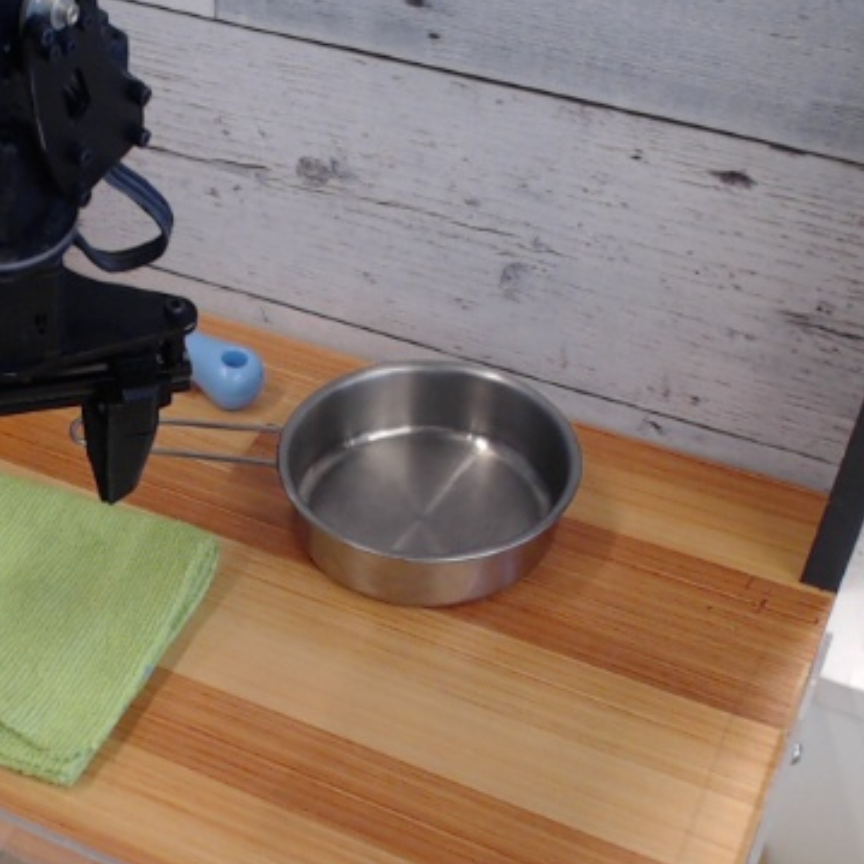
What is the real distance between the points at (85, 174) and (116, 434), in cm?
9.2
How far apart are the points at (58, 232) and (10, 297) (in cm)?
2.4
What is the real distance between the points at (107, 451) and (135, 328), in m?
0.044
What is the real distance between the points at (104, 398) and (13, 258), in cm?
7.4
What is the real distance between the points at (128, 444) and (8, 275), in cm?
8.3
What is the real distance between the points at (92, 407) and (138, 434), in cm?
2.7
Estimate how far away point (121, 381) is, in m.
0.398
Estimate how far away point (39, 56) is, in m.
0.290
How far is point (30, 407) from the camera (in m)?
0.403
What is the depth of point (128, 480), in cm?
42.9
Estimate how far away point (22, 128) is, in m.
0.313
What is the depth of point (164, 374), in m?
0.408
